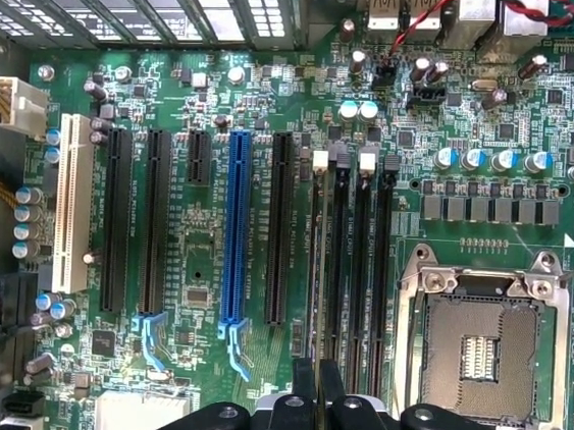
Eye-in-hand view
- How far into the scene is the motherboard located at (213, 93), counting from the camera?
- approx. 7.9 in
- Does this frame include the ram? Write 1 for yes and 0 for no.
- 1
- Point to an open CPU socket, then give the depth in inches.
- (477, 358), 7.3 in
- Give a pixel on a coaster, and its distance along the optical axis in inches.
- not found
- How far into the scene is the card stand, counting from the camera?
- can't see any card stand
